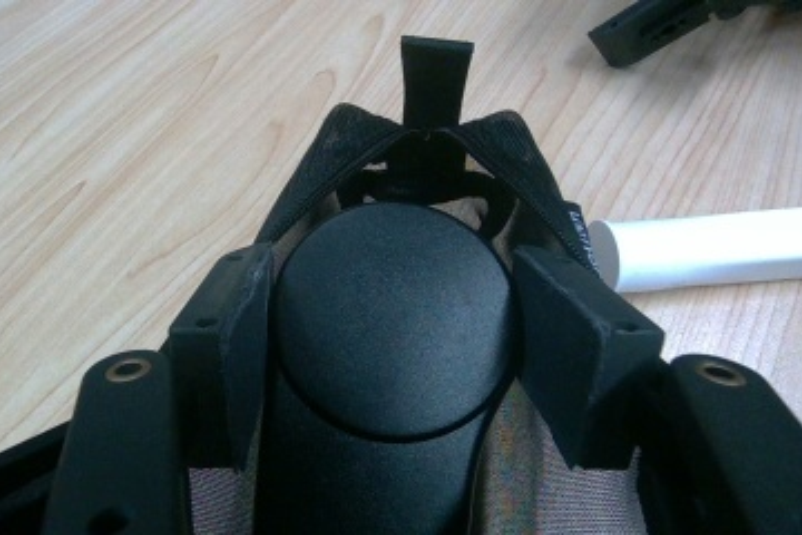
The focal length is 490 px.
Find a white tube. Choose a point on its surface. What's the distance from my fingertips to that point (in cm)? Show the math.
Where the fingertips would meet: pixel (388, 300), depth ≈ 11.4 cm
White tube: pixel (751, 246), depth ≈ 15.5 cm
Forward = object depth - fingertip depth = 15.5 - 11.4 = 4.1 cm
Right of the fingertips ≈ 12.1 cm
Down from the fingertips ≈ -1.5 cm
Total distance = sqrt(forward^2 + right^2 + down^2) = sqrt(4.1^2 + 12.1^2 + (-1.5)^2) = 12.9 cm
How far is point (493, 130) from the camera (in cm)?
13.4
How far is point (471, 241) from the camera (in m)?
0.097
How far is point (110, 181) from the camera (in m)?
0.224
